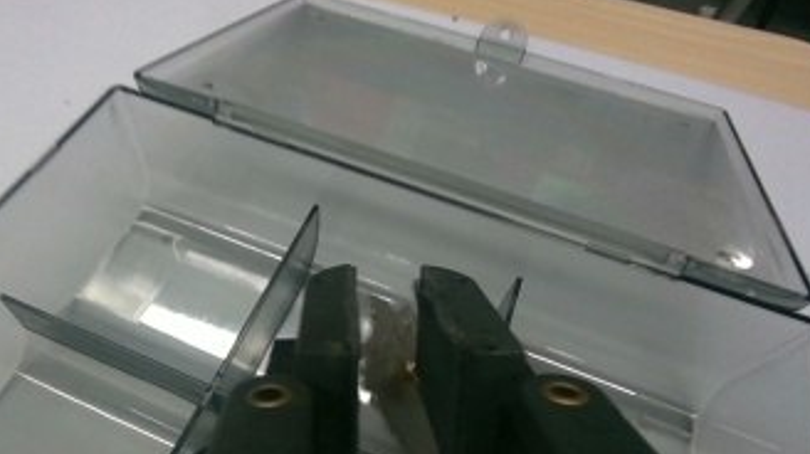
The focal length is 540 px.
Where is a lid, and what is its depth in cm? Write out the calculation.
Position in the image: (581, 154)
Endpoints: (232, 26), (773, 216)
Apparent size = √((773 − 232)² + (216 − 26)²) = 573 px
Physical size ≈ 19.3 cm
Depth = focal length × physical size / apparent size = 540 × 19.3 / 573 = 18.2 cm
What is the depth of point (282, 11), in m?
0.235
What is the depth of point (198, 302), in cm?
16.5
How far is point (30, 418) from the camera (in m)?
0.143
